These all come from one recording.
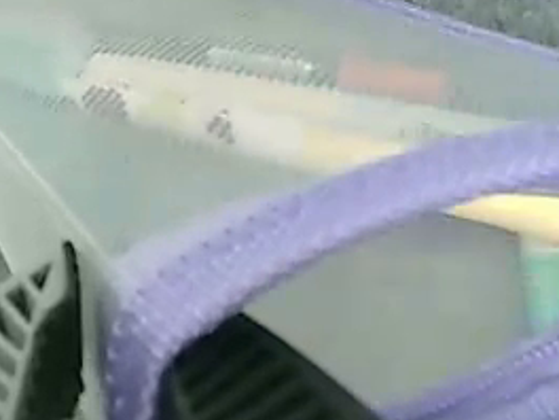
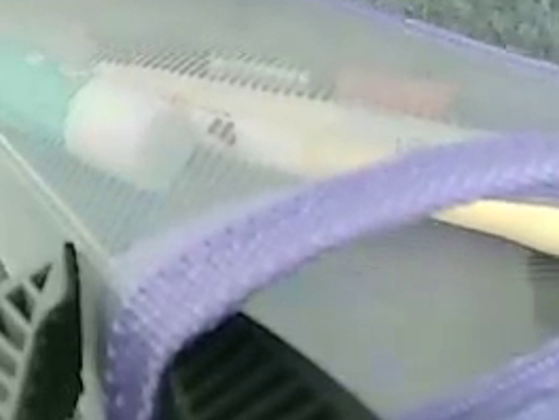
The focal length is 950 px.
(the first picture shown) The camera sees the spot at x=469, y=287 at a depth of 31.3 centimetres.
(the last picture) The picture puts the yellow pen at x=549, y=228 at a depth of 14.7 centimetres.
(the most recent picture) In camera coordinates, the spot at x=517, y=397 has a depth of 12.9 centimetres.
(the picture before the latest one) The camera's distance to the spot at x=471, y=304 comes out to 31.2 centimetres.
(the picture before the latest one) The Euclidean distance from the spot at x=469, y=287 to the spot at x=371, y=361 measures 4.2 centimetres.
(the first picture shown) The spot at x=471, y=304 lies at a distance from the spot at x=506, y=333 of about 1.5 centimetres.
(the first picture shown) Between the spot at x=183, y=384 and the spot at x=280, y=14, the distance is 20.8 centimetres.
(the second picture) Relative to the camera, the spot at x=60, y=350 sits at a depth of 11.4 centimetres.
